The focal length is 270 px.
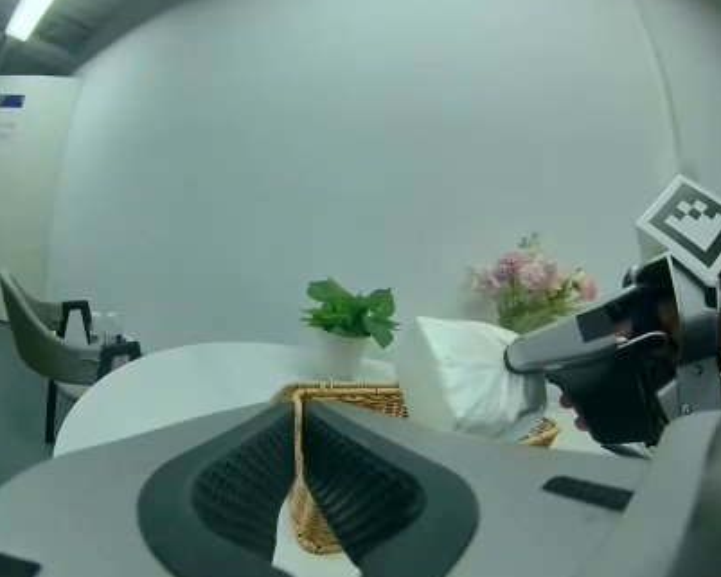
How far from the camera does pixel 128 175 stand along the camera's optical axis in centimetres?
95.0

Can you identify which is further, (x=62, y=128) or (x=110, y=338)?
(x=62, y=128)

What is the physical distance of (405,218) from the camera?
66.6cm

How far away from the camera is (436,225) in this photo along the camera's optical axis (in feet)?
2.13

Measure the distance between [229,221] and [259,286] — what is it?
0.813ft

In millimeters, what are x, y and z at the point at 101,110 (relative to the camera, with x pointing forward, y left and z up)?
(1036, 1603, 1162)

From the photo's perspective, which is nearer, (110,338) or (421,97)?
(421,97)

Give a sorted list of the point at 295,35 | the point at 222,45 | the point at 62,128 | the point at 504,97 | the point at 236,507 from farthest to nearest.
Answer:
the point at 62,128 > the point at 222,45 > the point at 295,35 > the point at 504,97 > the point at 236,507

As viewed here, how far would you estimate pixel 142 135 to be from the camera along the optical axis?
3.002 ft

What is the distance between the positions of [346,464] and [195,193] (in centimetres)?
104.2

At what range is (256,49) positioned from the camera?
0.74 metres

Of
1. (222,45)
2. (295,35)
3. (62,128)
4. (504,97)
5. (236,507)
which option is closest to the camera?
(236,507)

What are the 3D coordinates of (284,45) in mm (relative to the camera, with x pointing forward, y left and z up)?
(716, 219, 843)

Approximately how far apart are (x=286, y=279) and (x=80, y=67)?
3.01 meters

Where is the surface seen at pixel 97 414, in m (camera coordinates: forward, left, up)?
(0.225, 0.314, -0.168)

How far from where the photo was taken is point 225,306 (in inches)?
32.33

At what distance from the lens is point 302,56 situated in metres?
0.70

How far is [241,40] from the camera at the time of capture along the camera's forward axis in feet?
2.48

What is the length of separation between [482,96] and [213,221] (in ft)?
2.93

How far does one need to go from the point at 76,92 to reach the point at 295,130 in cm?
240.9

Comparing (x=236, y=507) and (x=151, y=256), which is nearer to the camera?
(x=236, y=507)

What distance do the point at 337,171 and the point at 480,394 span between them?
668 mm

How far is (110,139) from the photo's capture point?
1.00 m
